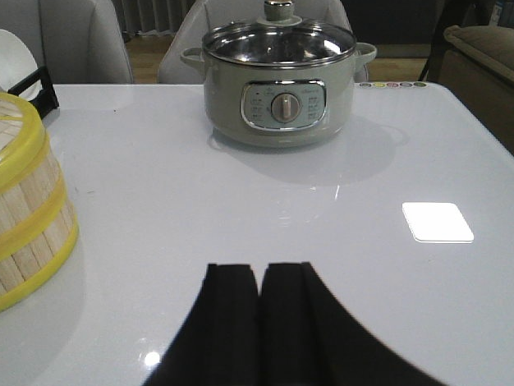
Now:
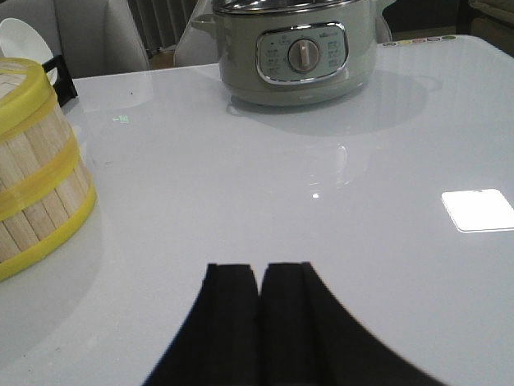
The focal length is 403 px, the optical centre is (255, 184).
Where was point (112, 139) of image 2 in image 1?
[95, 163]
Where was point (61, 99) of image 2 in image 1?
[42, 112]
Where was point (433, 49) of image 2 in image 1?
[404, 97]
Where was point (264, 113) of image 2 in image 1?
[244, 151]
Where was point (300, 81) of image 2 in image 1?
[281, 129]
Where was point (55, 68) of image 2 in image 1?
[39, 81]
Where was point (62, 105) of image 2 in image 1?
[43, 119]
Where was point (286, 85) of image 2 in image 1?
[267, 131]
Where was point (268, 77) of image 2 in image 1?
[251, 122]
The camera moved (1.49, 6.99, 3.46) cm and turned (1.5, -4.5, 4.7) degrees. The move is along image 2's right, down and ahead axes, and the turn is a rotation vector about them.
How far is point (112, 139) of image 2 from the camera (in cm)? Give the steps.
Match in image 1: (95, 163)
Lens distortion: small
Corrected for the turn = (95, 163) rotated by (-1.5, 4.5, -4.7) degrees = (130, 186)
Disparity in y = 186 - 139 = 47 px
Pixels from centre = 186 - 184 = 2 px
Depth = (focal length × move down - pixels from centre × move ahead) / disparity = (403 × 6.99 - 2 × 3.46) / 47 = (2816.97 - 6.92) / 47 = 2810.05 / 47 = 59.8 cm
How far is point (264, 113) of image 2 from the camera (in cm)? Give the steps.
Match in image 1: (244, 151)
Lens distortion: small
Corrected for the turn = (244, 151) rotated by (-1.5, 4.5, -4.7) degrees = (273, 161)
Disparity in y = 161 - 113 = 48 px
Pixels from centre = 161 - 184 = -23 px
Depth = (focal length × move down - pixels from centre × move ahead) / disparity = (403 × 6.99 - (-23) × 3.46) / 48 = (2816.97 - (-79.58)) / 48 = 2896.55 / 48 = 60.3 cm
